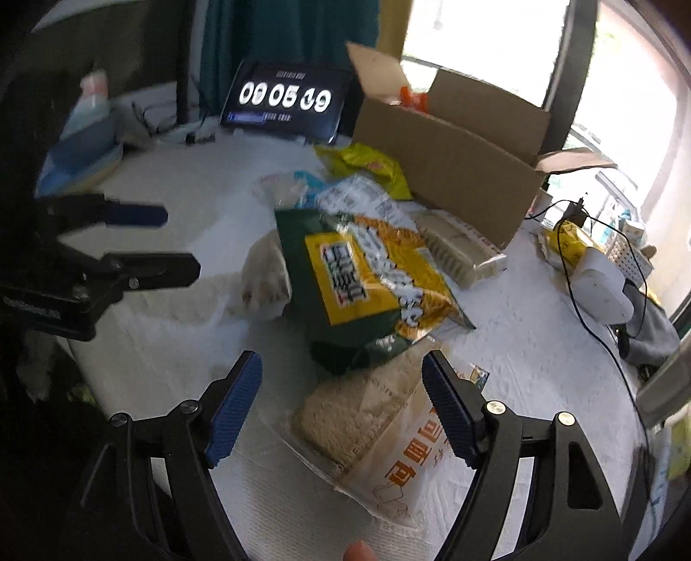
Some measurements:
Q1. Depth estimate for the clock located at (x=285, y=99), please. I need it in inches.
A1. It's 17.0 in away.

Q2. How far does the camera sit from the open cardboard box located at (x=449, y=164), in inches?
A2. Its depth is about 11.7 in.

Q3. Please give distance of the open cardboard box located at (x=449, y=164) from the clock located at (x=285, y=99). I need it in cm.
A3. I'd say 35.7 cm.

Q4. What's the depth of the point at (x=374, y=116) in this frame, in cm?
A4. Its depth is about 31.9 cm.

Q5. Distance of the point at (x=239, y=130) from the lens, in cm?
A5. 44.3 cm.

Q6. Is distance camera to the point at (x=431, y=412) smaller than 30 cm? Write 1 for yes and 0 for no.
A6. 1

